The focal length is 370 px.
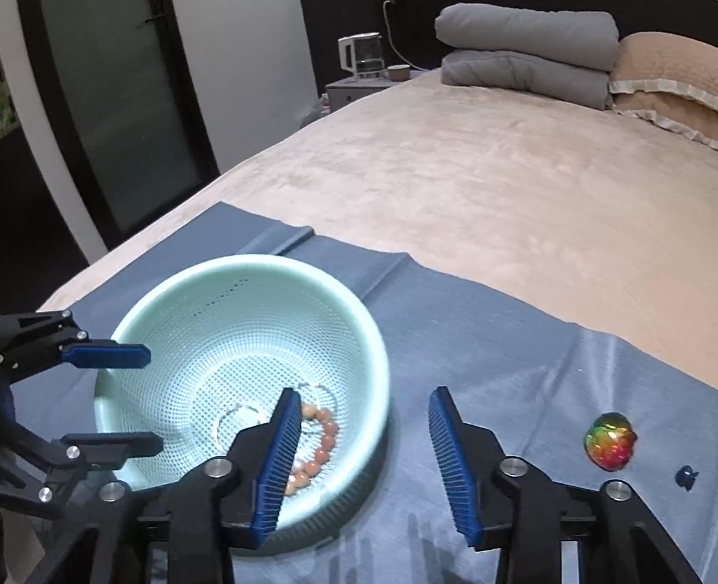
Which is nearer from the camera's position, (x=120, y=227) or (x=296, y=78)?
(x=120, y=227)

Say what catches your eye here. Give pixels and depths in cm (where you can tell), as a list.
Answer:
- small dark bead (686, 476)
- stone (609, 440): 21.1 cm

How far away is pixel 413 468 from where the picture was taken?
0.241 metres

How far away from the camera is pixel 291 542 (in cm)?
20.8

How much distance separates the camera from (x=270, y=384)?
0.979 ft

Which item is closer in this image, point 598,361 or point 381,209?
point 598,361

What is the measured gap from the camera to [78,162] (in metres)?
1.160

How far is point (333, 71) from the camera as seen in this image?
188.6 centimetres

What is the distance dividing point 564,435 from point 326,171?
56.2 cm

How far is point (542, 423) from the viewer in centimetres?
24.7

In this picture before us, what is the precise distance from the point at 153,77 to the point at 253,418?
67.25 inches

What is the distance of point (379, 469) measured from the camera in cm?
24.4

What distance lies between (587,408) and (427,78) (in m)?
1.276

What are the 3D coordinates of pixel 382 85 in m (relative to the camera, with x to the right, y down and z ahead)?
(0.101, -0.886, 1.399)

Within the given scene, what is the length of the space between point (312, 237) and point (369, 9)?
1724 mm

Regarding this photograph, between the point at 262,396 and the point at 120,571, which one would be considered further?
the point at 262,396

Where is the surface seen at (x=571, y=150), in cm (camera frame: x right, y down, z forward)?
(42.8, -29.0, 61.4)

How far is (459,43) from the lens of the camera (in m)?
1.049
